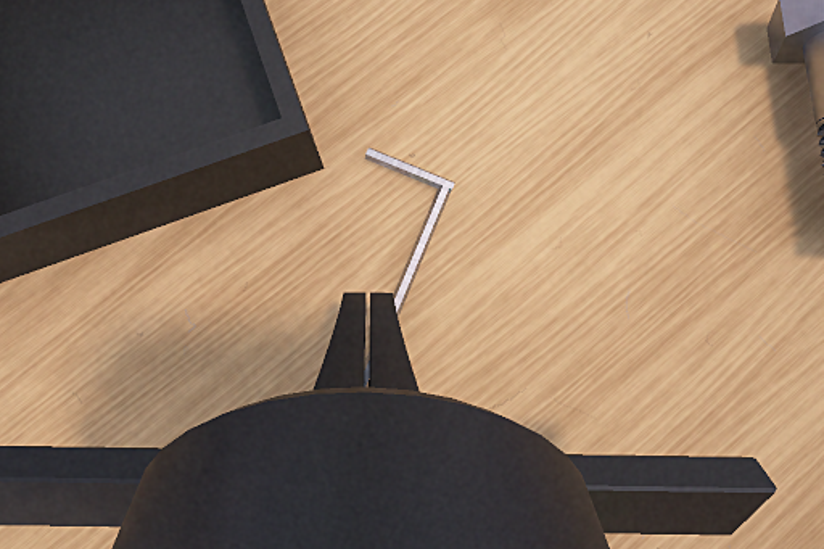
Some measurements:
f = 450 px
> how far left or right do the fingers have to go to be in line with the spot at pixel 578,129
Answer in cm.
Just about 6.9 centimeters to the right.
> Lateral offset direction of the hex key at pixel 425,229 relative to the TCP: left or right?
Right!
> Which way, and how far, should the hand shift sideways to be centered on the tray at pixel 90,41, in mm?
Something like 96 millimeters to the left.
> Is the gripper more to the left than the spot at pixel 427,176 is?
yes
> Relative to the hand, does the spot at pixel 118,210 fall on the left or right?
Left!
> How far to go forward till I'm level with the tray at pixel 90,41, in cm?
Close to 7.5 centimeters.
